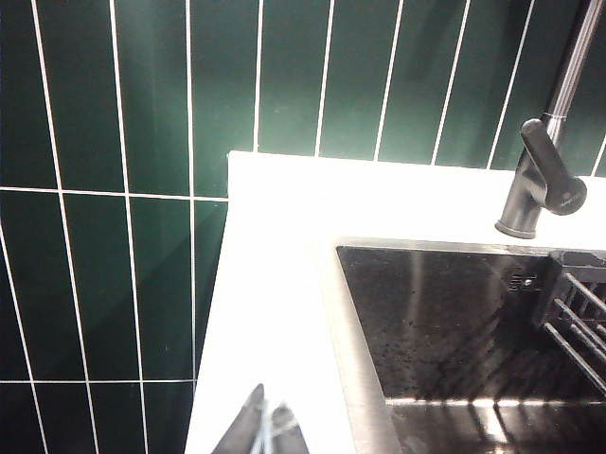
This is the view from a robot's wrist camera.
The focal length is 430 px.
| the faucet @ 543,184 along-axis offset from the gripper tips | 34.8 cm. |
| the faucet @ 543,184 left-right relation to gripper | Right. |
